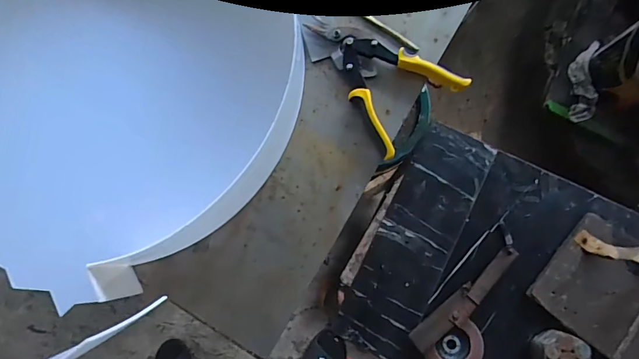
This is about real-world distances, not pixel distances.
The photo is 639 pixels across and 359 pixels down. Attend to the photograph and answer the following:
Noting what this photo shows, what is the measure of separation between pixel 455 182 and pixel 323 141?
0.285 metres

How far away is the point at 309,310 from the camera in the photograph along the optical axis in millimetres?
1265

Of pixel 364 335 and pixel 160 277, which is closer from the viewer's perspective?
pixel 160 277

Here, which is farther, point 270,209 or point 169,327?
point 169,327

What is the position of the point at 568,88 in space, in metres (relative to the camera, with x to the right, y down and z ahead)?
(0.699, -0.254, 1.173)

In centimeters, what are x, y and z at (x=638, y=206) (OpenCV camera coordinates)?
(88.8, 7.4, 116.4)

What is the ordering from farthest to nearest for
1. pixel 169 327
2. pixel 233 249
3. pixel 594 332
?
pixel 169 327
pixel 594 332
pixel 233 249

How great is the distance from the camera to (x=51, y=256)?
616 mm

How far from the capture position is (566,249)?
0.697 m

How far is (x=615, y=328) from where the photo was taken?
655mm

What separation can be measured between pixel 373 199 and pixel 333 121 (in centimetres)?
73.3

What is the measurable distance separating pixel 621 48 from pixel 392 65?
820 millimetres

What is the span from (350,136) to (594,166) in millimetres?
924

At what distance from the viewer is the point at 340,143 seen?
577mm

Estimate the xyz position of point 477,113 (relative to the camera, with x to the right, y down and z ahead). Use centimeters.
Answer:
(49.5, -20.5, 130.7)

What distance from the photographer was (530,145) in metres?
1.221

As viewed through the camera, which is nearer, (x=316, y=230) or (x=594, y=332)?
(x=316, y=230)

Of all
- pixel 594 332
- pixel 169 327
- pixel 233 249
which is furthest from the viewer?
pixel 169 327

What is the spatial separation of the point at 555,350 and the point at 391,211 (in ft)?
1.065

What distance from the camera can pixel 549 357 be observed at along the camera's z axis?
0.637m

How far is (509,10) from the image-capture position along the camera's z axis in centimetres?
134.1

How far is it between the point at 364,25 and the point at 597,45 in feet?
3.072

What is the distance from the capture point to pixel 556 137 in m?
1.186
